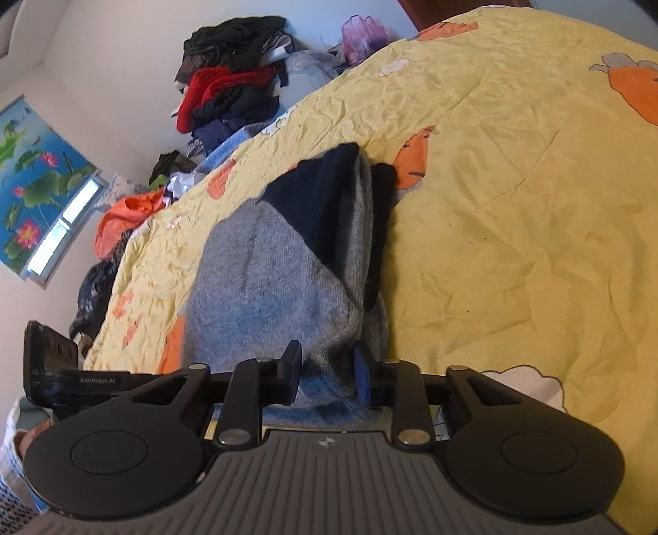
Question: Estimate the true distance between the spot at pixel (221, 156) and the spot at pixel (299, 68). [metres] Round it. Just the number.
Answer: 1.03

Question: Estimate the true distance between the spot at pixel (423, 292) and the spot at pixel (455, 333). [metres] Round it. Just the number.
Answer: 0.04

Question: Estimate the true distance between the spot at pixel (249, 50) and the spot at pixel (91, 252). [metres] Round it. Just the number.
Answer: 1.89

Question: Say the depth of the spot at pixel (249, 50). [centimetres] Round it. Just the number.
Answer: 146

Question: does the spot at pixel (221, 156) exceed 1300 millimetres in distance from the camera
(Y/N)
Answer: N

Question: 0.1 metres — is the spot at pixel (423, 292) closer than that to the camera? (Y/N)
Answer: N

